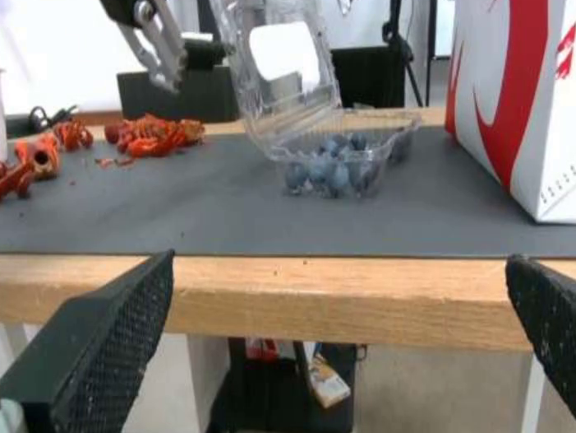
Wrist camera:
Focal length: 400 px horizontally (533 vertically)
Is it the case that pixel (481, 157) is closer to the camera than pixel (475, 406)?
yes
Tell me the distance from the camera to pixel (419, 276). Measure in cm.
20
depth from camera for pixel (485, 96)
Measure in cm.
32
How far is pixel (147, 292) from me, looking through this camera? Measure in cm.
10
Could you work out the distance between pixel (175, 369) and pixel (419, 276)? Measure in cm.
101
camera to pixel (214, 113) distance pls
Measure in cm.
77
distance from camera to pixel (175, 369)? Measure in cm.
109
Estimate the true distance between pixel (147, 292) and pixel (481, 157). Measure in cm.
33
